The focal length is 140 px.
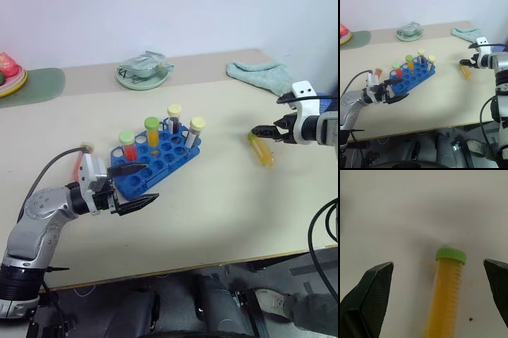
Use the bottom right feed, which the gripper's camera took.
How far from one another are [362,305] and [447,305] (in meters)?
0.094

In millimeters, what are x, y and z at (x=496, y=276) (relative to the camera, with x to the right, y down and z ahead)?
(44, 14, 82)

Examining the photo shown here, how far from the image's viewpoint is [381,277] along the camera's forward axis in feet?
0.249

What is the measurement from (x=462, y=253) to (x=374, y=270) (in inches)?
3.94

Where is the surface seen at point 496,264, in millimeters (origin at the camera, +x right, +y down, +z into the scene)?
(44, 6, 83)

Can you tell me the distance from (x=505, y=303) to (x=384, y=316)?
0.067m

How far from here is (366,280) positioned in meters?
0.067

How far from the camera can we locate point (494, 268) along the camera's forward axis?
0.282ft

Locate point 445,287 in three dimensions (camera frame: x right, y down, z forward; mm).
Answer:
(21, 34, 137)

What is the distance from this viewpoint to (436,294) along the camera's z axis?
5.50 inches

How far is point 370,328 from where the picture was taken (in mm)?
62

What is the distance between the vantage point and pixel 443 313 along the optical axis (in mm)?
131

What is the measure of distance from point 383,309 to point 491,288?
69mm

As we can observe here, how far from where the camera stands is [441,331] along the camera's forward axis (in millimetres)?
127

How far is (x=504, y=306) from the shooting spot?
2.91 inches

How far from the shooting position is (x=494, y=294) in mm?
86
